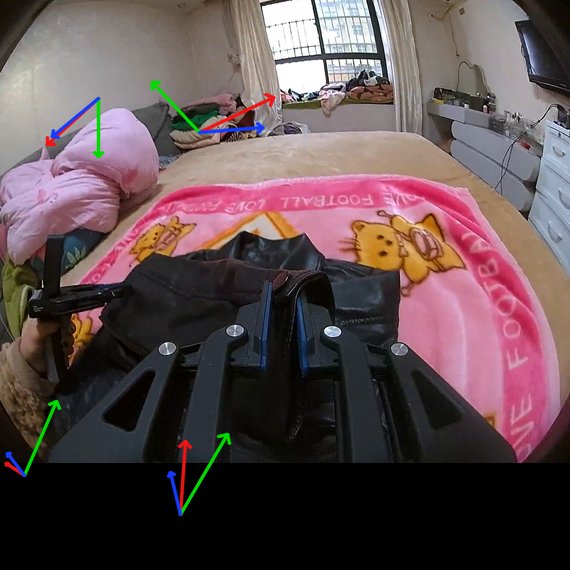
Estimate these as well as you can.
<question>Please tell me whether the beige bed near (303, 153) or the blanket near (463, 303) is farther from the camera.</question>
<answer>the beige bed</answer>
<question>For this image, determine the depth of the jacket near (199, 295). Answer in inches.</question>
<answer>9.8 inches</answer>
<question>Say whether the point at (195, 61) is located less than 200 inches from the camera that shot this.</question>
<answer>yep</answer>
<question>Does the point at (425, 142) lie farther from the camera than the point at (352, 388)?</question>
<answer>yep</answer>
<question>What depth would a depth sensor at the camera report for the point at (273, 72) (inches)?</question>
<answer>83.8 inches</answer>
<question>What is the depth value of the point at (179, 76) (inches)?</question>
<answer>80.7 inches</answer>
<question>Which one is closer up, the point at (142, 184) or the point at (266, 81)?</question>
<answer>the point at (142, 184)</answer>
